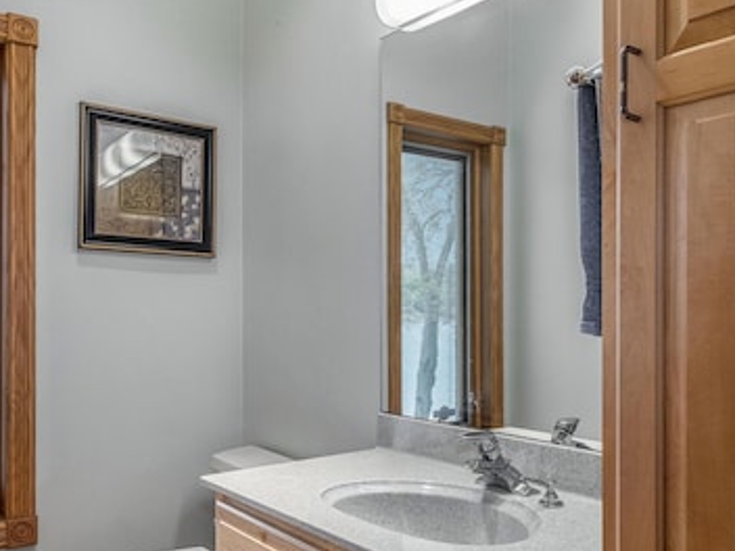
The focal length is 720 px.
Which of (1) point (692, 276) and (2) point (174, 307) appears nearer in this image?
(1) point (692, 276)

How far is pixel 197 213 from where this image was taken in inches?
106

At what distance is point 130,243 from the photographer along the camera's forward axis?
2.54 m

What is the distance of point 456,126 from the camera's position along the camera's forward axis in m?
1.91

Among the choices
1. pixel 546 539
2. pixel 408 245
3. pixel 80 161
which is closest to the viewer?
pixel 546 539

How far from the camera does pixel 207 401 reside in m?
2.71

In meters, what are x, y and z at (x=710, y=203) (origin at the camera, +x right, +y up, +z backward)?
(0.39, 0.08, -0.82)

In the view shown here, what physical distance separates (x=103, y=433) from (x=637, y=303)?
2.09 meters

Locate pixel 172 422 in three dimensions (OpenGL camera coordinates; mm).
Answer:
(-722, -546, -2620)

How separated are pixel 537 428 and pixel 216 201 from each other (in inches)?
62.5

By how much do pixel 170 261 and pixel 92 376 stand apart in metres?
0.49

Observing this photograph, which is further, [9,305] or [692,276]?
[9,305]

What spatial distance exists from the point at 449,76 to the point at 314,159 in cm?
64

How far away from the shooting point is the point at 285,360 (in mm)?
2540

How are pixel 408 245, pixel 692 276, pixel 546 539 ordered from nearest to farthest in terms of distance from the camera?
pixel 692 276
pixel 546 539
pixel 408 245

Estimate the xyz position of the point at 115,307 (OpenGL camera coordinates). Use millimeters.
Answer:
(-889, -116, -2514)

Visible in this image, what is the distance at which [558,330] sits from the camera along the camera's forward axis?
1648 mm

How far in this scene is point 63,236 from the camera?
2.43 metres

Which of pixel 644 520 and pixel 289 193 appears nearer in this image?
pixel 644 520

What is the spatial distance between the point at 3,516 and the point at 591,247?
202cm

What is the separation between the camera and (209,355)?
2.72m

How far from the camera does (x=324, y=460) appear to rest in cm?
192

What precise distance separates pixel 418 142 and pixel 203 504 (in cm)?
162
